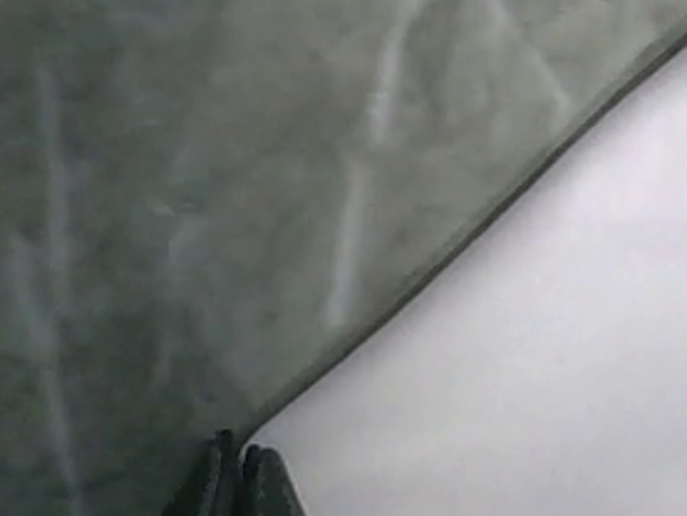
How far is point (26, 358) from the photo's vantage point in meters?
0.133

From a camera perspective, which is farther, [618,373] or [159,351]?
[618,373]

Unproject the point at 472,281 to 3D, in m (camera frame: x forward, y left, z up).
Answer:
(0.159, -0.021, -0.004)

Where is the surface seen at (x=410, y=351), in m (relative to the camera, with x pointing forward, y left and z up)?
(0.158, -0.011, -0.015)

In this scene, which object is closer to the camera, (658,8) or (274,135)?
(274,135)

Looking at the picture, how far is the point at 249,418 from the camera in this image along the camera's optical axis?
15.1 centimetres

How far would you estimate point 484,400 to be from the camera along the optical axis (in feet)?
0.543

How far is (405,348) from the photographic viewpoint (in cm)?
15.8

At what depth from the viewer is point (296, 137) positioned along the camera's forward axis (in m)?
0.141

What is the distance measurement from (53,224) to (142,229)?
1.2cm

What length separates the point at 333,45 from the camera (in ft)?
0.457

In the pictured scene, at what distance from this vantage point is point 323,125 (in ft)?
0.466

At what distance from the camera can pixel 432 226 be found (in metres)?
0.154

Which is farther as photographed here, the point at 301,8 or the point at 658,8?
the point at 658,8

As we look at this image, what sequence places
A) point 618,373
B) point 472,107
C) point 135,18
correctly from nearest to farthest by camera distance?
point 135,18 < point 472,107 < point 618,373

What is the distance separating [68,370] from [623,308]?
9.4 centimetres

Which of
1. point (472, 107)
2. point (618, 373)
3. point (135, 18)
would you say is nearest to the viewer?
point (135, 18)

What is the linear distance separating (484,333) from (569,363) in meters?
0.019

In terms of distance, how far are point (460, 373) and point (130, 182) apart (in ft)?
0.210

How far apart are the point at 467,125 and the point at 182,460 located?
0.068m

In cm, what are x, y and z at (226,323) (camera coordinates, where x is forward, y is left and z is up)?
(14.5, 1.8, -1.0)

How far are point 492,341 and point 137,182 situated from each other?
0.065m

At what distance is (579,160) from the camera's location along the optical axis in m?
0.160
